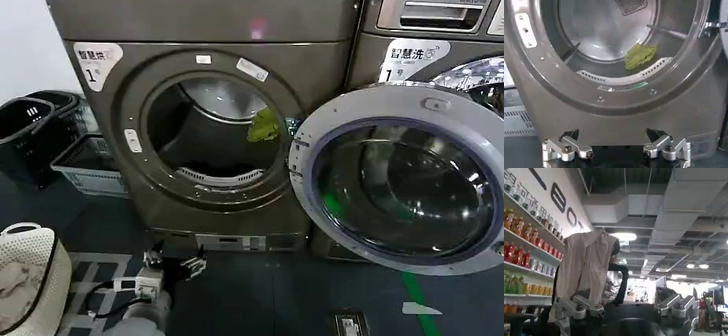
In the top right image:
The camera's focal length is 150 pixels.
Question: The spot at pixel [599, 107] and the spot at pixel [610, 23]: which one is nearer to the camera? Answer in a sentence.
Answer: Between the spot at pixel [610, 23] and the spot at pixel [599, 107], the nearer to the camera turns out to be the spot at pixel [599, 107].

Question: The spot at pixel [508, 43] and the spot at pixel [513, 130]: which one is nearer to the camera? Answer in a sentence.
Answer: Between the spot at pixel [513, 130] and the spot at pixel [508, 43], the nearer to the camera turns out to be the spot at pixel [508, 43].

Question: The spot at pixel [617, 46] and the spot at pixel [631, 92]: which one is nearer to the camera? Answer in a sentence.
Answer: Between the spot at pixel [631, 92] and the spot at pixel [617, 46], the nearer to the camera turns out to be the spot at pixel [631, 92].

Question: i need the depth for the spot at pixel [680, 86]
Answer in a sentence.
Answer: The spot at pixel [680, 86] lies at roughly 4.0cm from the camera.

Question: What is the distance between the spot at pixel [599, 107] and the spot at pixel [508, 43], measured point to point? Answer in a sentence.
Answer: The direct distance between the spot at pixel [599, 107] and the spot at pixel [508, 43] works out to 2.5cm.

